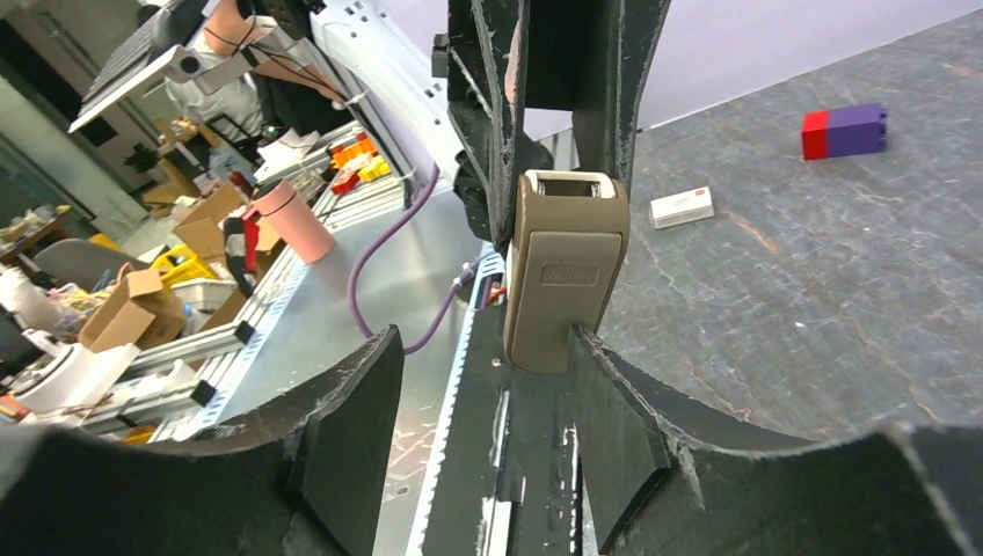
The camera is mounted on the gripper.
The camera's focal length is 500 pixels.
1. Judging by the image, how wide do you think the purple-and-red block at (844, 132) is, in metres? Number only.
0.042
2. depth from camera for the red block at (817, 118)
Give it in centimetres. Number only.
45.7
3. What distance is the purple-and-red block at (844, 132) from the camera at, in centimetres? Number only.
43.8
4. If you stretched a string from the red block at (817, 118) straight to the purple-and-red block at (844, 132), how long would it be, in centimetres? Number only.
2.9
